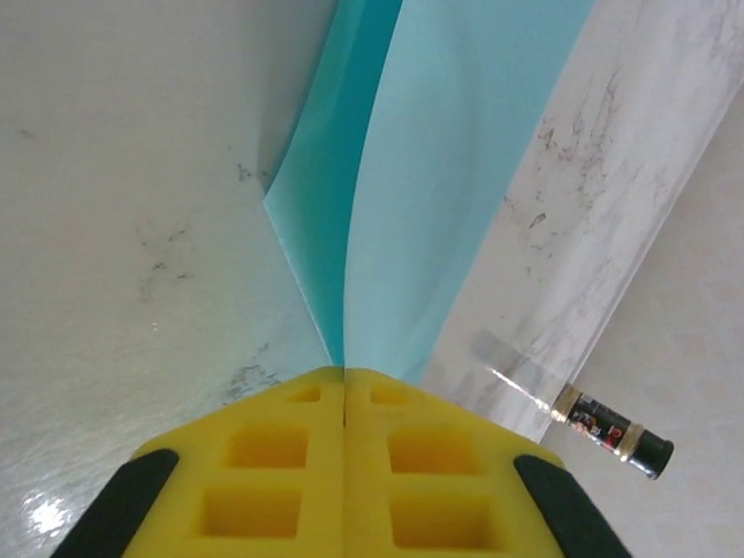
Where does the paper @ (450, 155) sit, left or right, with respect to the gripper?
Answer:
Right.
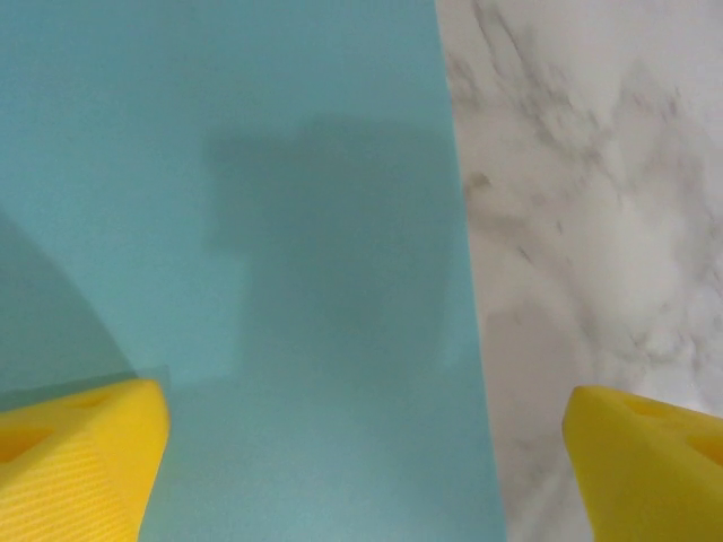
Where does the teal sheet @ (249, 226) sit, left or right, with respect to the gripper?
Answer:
Left.
